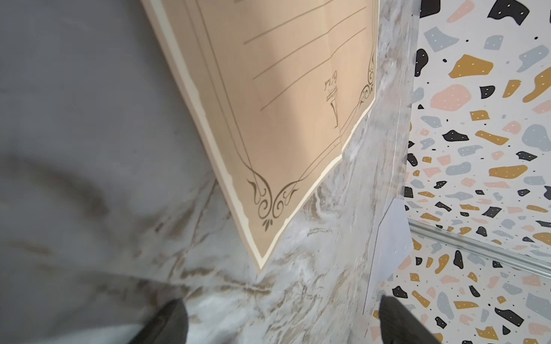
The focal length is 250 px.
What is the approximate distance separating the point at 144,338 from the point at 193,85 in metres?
0.073

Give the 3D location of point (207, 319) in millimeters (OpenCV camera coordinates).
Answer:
(-30, 62, 115)

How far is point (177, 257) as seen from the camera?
93 millimetres

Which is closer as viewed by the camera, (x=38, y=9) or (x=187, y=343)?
(x=38, y=9)

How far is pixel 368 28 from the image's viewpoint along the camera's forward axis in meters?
0.190

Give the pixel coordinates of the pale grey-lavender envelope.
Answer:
[392,243]

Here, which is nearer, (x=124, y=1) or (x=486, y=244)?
(x=124, y=1)

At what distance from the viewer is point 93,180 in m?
0.065

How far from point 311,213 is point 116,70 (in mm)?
146

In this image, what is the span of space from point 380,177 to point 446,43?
219mm

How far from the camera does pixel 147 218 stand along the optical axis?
79 millimetres

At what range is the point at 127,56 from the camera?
2.55 inches

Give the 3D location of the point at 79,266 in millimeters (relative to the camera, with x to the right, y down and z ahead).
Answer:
(-51, 23, 67)

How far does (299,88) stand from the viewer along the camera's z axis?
132 millimetres

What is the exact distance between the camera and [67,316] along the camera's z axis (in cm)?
6.7

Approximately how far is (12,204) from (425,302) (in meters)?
0.898

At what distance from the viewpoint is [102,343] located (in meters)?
0.077

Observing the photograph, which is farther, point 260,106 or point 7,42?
point 260,106

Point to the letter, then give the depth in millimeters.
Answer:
[298,51], 124 millimeters
